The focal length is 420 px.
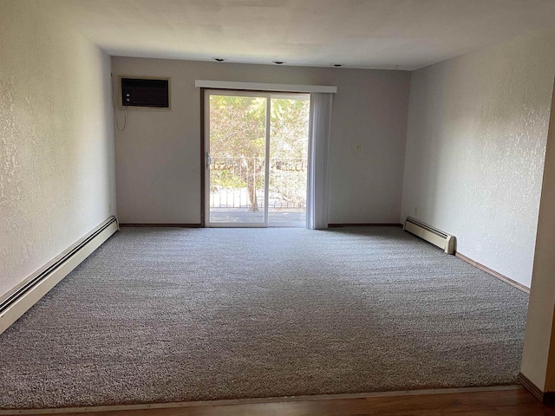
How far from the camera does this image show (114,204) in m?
5.60

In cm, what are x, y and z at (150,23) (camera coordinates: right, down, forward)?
(-111, -161, 368)

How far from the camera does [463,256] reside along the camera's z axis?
4.64m

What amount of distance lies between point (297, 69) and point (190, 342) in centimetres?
422

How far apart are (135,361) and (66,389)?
0.38 m

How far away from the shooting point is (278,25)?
3.63 metres

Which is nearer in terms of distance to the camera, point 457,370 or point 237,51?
point 457,370

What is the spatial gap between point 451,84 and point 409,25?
161 centimetres

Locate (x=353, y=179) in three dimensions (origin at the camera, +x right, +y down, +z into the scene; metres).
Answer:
(1.10, -0.41, 6.10)

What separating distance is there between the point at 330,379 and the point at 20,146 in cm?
259

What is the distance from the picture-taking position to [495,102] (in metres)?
4.07

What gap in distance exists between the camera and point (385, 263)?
4.37 m

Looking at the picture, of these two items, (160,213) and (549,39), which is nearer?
(549,39)

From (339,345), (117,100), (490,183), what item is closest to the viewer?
(339,345)

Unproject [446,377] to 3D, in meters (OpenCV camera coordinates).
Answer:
(0.92, 0.93, 2.31)

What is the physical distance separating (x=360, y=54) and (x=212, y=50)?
66.4 inches

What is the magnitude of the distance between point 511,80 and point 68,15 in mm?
3923

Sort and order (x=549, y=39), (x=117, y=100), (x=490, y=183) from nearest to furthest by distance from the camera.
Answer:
(x=549, y=39) < (x=490, y=183) < (x=117, y=100)

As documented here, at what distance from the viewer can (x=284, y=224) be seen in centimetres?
614

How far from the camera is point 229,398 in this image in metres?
2.09

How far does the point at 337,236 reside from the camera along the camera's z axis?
219 inches

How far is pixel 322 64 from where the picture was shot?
559 cm

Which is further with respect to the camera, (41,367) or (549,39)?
(549,39)
